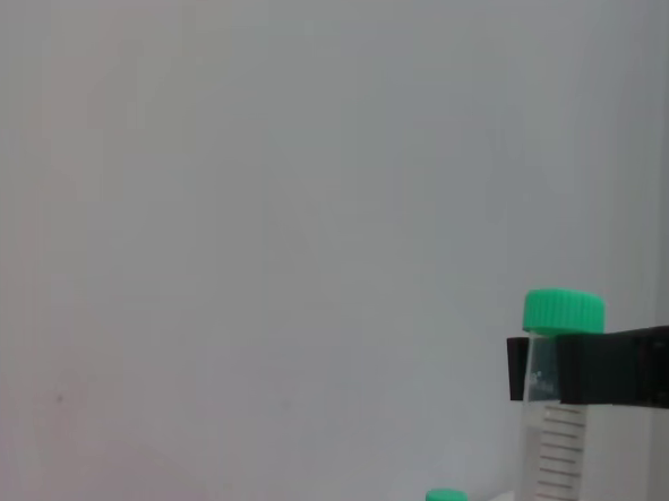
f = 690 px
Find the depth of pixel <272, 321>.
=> 45.1 cm
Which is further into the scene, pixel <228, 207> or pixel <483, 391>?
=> pixel <483, 391>
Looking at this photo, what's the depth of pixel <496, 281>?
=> 64.1 cm
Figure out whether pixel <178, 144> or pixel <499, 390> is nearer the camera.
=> pixel <178, 144>
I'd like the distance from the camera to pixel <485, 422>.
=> 63.4 cm
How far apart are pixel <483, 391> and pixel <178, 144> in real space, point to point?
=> 37.6 cm
